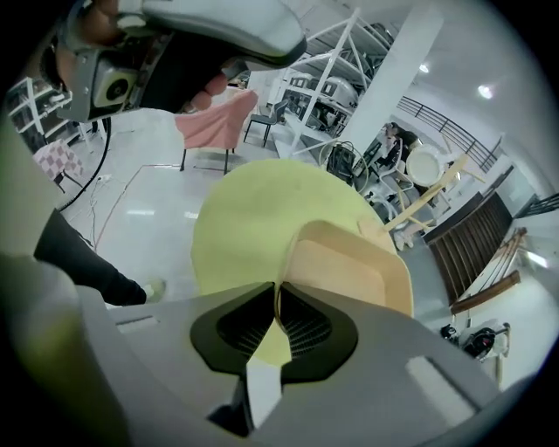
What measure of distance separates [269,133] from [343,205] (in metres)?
2.462

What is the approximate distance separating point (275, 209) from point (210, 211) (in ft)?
0.460

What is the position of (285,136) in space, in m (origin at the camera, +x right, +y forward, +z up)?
(0.097, 2.169, 1.492)

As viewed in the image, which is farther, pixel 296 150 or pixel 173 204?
pixel 296 150

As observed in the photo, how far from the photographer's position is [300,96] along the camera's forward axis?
162.8cm

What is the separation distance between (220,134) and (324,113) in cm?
128.4

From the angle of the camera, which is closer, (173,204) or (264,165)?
(264,165)

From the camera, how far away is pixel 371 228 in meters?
0.366

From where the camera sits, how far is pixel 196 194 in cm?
108.8

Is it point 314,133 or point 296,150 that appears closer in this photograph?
point 314,133

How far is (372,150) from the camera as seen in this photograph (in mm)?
1371

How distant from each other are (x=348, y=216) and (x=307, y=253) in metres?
0.291

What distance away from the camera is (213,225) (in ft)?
0.765

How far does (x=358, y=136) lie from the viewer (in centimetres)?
103.1

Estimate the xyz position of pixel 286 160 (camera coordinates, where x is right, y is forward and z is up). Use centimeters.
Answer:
(2.5, 44.0, 20.6)

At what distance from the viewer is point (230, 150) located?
5.349 feet

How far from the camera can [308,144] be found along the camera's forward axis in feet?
6.624
